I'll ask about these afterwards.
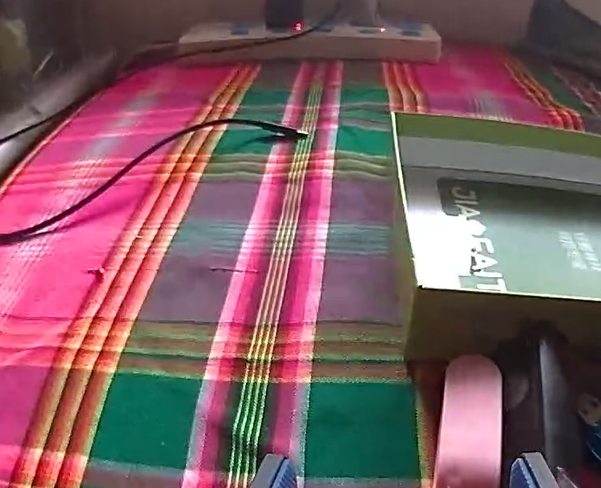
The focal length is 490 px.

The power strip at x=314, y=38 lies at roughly 45 cm from the camera.
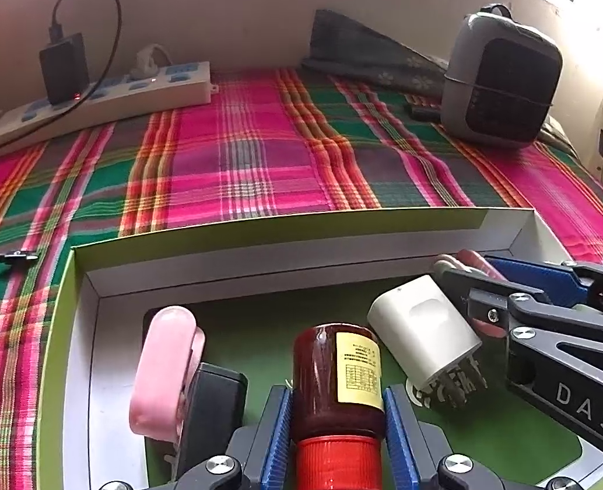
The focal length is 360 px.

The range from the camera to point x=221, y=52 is 39 cm.
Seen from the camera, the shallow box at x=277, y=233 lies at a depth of 16 cm.
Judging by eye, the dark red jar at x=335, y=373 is 10 cm from the camera.
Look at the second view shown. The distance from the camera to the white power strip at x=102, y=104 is 29 cm.
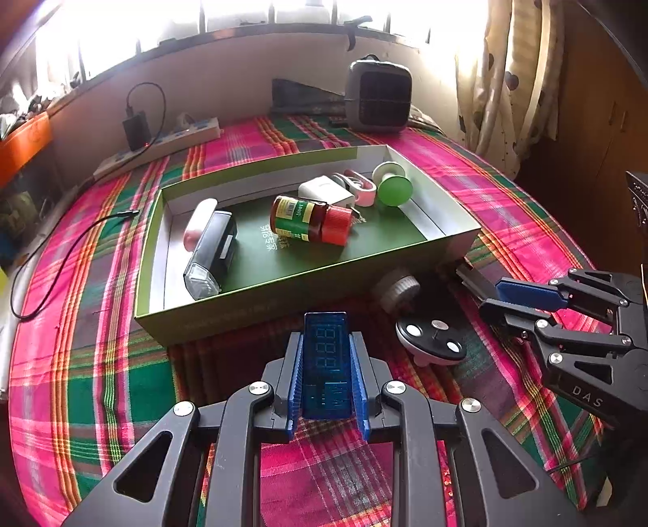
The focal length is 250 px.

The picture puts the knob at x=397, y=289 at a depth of 14 cm.
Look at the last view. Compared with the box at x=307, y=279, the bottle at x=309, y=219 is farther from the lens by 4 cm.
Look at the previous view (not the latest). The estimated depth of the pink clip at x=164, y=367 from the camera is 11 cm.
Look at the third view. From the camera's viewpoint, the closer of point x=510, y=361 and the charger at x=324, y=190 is point x=510, y=361.
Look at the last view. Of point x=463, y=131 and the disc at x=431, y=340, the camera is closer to the disc at x=431, y=340.
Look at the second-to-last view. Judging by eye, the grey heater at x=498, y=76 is 26 cm from the camera.
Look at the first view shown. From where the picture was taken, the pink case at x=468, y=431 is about 13 cm away.
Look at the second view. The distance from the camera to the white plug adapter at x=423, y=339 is 13 cm.
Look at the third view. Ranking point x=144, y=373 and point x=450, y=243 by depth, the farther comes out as point x=450, y=243.
